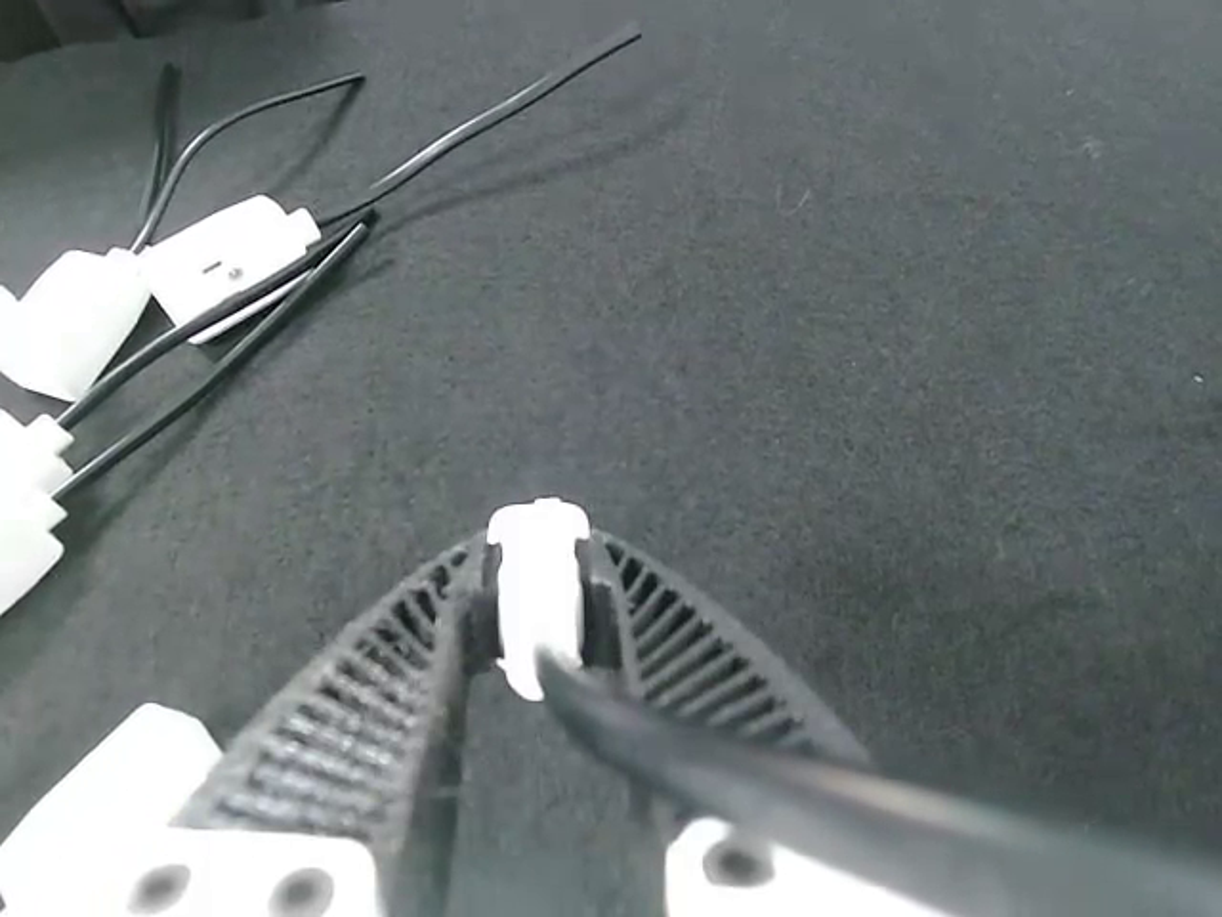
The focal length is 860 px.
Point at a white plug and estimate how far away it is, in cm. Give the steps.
Location: (249, 239)
Opposite edges: (210, 216), (249, 288)
Size in pixels = sqrt((249 - 210)^2 + (288 - 216)^2) = 82 px
Real size: about 2.8 cm
Distance = focal length * real size / size in pixels = 860 * 2.8 / 82 = 29.4 cm
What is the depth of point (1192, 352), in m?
0.22
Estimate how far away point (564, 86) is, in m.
0.33
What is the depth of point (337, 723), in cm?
9.2
